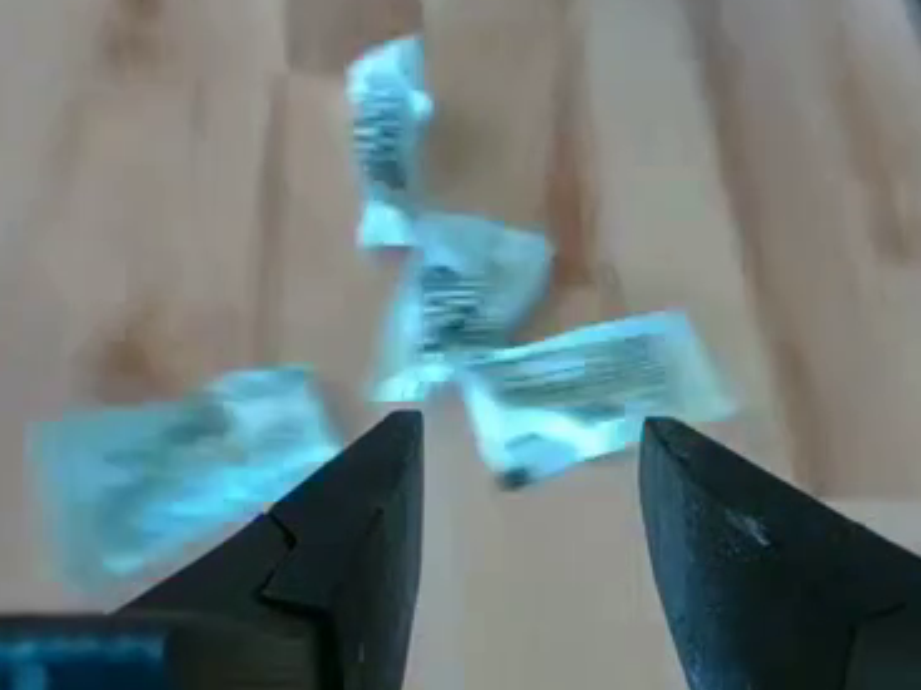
2 in of clearance, enough for the packet located at <560, 395>? Reply YES or NO. YES.
From the camera, how far is the packet located at <560, 395>, in inches? Round it. Number only. 8
